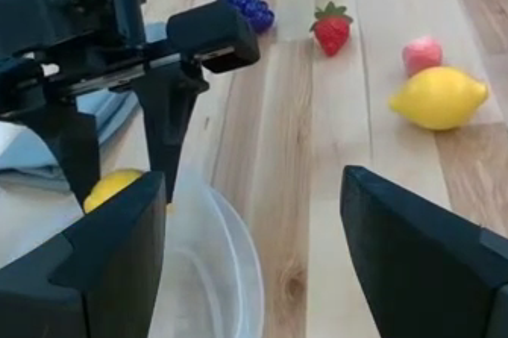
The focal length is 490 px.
Counting items across the picture from one side, which side, right or left, should you count from for the yellow fruit @ (440, 97) to be counted before the red strawberry @ (329, 26)?
(a) right
(b) left
a
Suppose the red strawberry @ (329, 26) stays put and the yellow fruit @ (440, 97) gets nudged away from it. Seen from the camera, does the yellow fruit @ (440, 97) slide right or left?
(a) left
(b) right
b
If pixel rows were numbered from the bottom of the photo upward, which of the red strawberry @ (329, 26) or the yellow fruit @ (440, 97) would sit on a higher-numbered row?
(a) the red strawberry
(b) the yellow fruit
a
